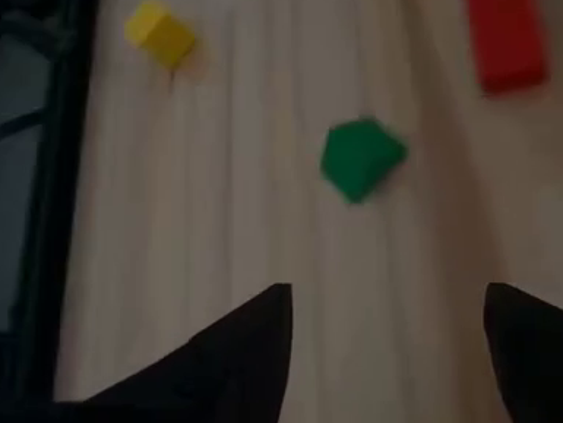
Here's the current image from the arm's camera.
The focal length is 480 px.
Find the real distance, not the image one, between the yellow cube @ (x=160, y=31) and the green cube @ (x=360, y=160). (in cm) Tell me briefly. Answer: It comes to 17.8 cm.
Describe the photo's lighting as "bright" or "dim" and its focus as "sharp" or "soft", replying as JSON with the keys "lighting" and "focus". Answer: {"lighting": "dim", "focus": "soft"}
depth of the green cube @ (x=360, y=160)
(in cm) Tell me briefly. Answer: It's about 23.4 cm away.
How far is the yellow cube @ (x=160, y=31) from where the picture was taken in cm? Tell me briefly. Answer: Its depth is about 33.0 cm.
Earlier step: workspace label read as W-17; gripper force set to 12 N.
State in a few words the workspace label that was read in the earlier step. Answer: W-17
Give me the range from the camera to the red block @ (x=503, y=27). (in cm) Tell me briefly. Answer: Approximately 20.8 cm.
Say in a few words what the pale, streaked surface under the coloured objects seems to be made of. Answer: Light-coloured wood
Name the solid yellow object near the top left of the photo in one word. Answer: Block
